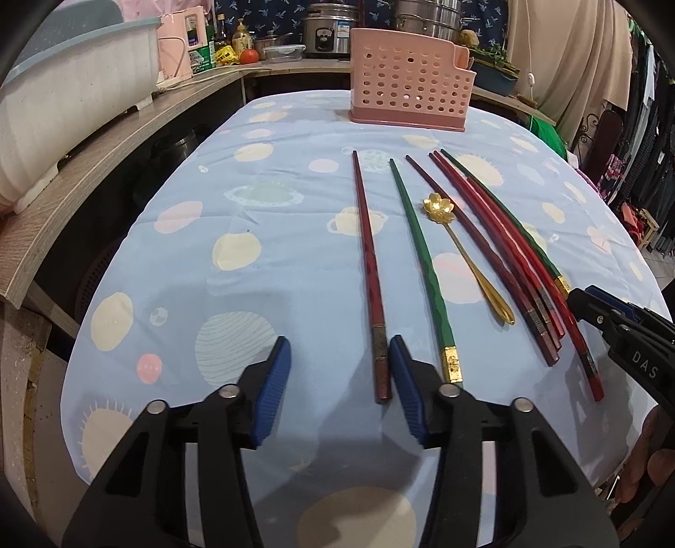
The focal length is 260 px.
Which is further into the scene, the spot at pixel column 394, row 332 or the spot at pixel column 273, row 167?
the spot at pixel column 273, row 167

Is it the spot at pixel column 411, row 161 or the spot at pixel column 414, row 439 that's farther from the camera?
the spot at pixel column 411, row 161

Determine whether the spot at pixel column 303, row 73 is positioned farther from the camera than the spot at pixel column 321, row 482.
yes

